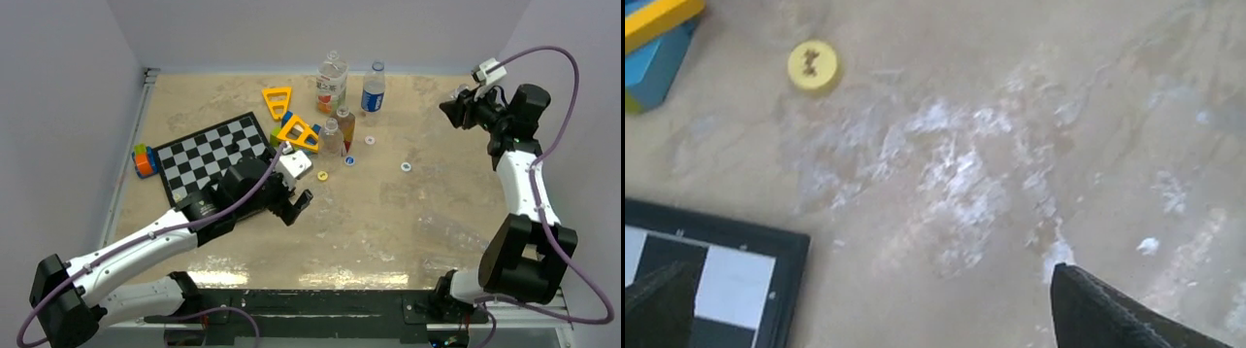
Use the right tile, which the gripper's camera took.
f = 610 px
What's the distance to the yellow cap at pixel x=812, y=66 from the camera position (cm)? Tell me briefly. The distance between the lens and the yellow cap at pixel x=812, y=66 is 34.3 centimetres.
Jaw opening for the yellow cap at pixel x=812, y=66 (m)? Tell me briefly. The physical width of the yellow cap at pixel x=812, y=66 comes out to 0.030 metres.
